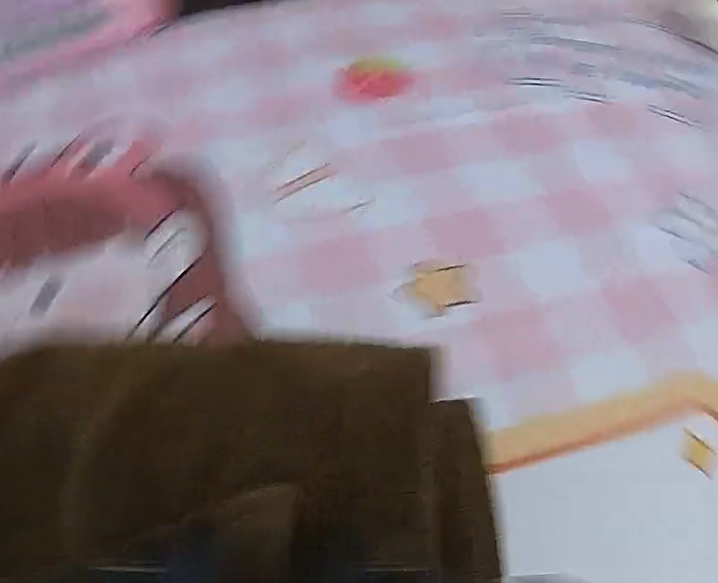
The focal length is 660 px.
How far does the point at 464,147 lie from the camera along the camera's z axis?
326 mm

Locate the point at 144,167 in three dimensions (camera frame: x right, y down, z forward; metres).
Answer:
(-0.110, -0.067, 0.335)

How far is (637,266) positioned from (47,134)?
1.083ft

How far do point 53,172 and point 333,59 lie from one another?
0.576 feet

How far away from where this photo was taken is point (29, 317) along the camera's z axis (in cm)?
27.5

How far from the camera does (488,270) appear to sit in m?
0.274

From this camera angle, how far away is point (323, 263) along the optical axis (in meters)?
0.282

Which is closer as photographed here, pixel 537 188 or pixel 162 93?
pixel 537 188

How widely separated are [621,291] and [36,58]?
34.9cm

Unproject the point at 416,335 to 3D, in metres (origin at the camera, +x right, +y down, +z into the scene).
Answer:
(0.022, 0.016, 0.253)

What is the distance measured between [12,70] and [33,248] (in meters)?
0.141

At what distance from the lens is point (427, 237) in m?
0.287

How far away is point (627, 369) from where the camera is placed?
240mm

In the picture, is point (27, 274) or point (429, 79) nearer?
point (27, 274)

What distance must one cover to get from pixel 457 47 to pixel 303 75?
97 millimetres

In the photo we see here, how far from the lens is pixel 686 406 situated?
22.8 centimetres

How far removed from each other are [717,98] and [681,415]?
22.7 cm

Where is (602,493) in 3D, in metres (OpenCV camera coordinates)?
(0.084, 0.065, 0.210)

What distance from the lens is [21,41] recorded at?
35.5cm

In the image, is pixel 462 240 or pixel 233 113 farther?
pixel 233 113

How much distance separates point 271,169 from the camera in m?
0.323

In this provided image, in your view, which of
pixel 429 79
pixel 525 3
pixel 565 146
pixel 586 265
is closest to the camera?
pixel 586 265

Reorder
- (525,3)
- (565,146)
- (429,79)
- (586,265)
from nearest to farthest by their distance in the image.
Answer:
(586,265), (565,146), (429,79), (525,3)
